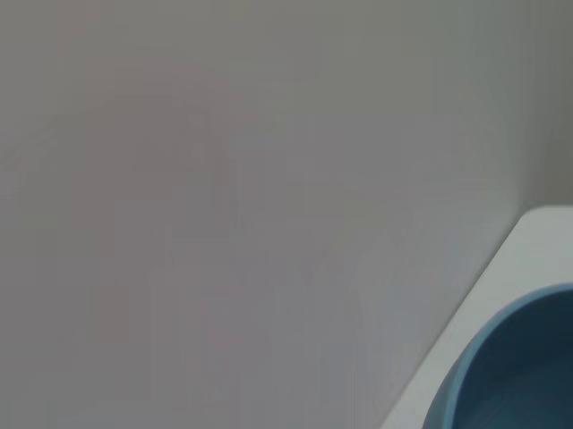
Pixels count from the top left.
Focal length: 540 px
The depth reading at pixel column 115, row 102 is 27.2cm.
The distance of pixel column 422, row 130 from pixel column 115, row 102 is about 28.5cm.
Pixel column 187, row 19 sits 29.9cm from the camera.
